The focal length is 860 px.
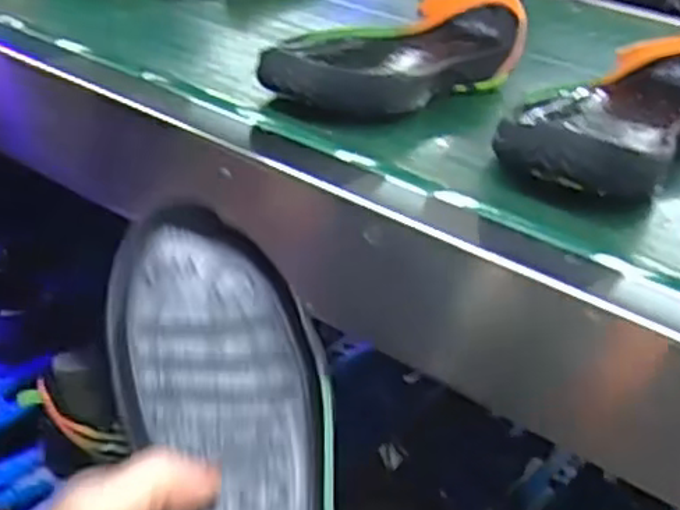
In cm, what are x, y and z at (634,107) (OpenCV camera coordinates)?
(20.4, -10.2, 59.5)

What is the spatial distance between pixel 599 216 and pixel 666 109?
0.186 metres

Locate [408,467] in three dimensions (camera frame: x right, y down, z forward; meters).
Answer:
(0.054, 0.166, 0.667)

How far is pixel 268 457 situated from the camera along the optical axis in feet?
1.218

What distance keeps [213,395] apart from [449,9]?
425 mm

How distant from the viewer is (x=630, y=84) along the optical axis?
62.2 cm

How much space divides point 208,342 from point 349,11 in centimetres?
57.6

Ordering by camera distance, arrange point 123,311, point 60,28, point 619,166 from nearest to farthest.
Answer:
point 123,311 → point 619,166 → point 60,28

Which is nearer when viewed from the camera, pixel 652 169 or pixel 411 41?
pixel 652 169

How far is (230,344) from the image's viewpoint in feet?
1.304

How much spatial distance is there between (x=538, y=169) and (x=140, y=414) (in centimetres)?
22.8

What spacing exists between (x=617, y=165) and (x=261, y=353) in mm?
200

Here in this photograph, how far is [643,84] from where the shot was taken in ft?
2.032

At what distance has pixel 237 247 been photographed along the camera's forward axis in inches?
16.37

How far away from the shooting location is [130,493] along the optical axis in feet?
1.052

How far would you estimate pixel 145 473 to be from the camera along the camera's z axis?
32.7cm

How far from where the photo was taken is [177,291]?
15.83 inches

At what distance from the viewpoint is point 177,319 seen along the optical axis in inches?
15.63

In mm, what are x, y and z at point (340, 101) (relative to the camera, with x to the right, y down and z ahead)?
(0, -90, 502)

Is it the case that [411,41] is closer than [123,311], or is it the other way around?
[123,311]

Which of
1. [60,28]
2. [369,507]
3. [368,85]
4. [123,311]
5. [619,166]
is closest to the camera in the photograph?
[123,311]

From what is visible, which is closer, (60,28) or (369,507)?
(369,507)
